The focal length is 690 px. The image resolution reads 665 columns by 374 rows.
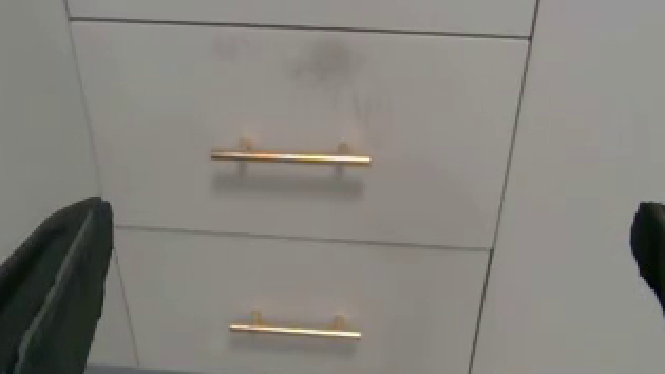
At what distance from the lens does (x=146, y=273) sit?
2.706 ft

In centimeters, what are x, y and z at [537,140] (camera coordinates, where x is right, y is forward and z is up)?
(20.4, 69.9, 4.5)

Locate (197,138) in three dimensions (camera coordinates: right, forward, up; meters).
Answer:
(-0.140, 0.712, 0.049)

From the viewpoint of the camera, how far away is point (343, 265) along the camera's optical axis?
31.24 inches

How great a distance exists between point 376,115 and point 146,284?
14.28 inches

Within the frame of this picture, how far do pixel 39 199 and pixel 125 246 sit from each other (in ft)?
0.353

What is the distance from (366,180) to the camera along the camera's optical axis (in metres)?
0.729

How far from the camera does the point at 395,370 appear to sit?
89.1 centimetres

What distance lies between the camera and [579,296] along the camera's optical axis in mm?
814

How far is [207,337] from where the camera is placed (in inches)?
34.66

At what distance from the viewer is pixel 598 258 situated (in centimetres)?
78.0

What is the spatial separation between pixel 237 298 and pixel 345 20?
0.374 meters

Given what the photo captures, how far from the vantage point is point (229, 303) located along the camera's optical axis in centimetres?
84.2

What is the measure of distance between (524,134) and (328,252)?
0.251 metres

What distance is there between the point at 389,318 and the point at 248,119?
0.307 meters

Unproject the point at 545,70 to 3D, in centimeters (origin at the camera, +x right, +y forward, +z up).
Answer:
(19.9, 65.9, 10.8)

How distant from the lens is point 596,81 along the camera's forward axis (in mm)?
662

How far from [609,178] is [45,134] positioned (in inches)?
23.14
